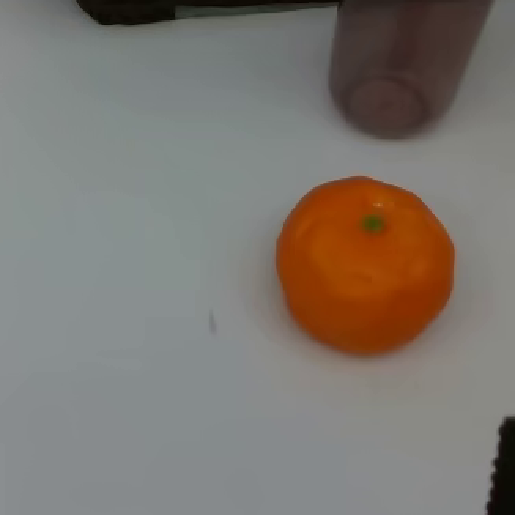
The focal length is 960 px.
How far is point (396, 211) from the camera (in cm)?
40.5
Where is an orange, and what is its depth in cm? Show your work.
Position in the image: (366, 263)
Edges: (298, 201), (424, 327)
Apparent size = √((424 − 298)² + (327 − 201)²) = 178 px
Physical size ≈ 7.5 cm
Distance from the camera = focal length × physical size ÷ apparent size = 960 × 7.5 ÷ 178 = 40.4 cm
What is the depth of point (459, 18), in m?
0.429
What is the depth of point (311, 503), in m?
0.387
